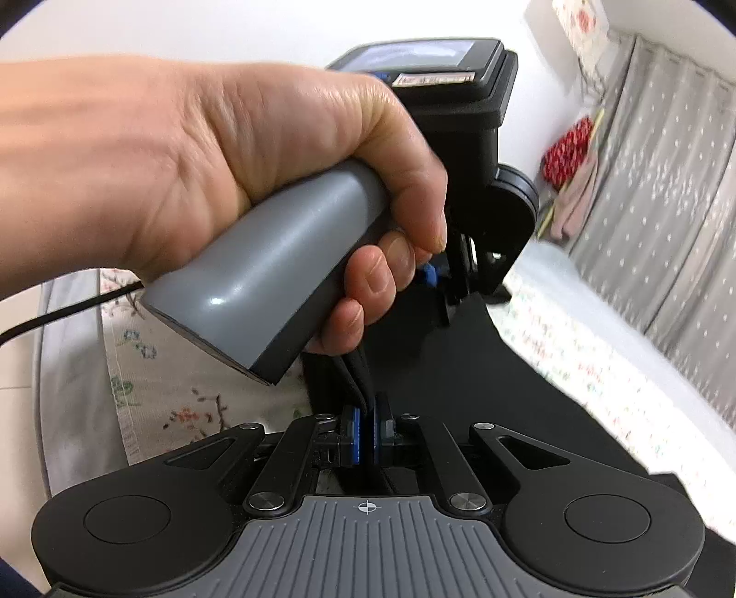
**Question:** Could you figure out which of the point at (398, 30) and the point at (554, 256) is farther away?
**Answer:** the point at (554, 256)

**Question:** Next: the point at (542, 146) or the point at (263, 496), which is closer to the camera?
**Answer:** the point at (263, 496)

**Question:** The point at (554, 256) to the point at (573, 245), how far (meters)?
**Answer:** roughly 1.08 m

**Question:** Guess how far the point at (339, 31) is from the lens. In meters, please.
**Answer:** roughly 0.88 m

